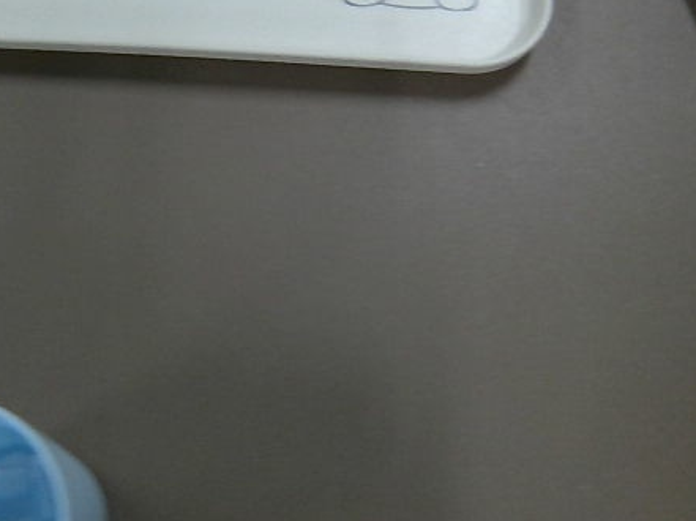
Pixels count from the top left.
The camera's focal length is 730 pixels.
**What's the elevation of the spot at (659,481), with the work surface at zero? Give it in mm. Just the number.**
0

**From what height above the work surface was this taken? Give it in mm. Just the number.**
282

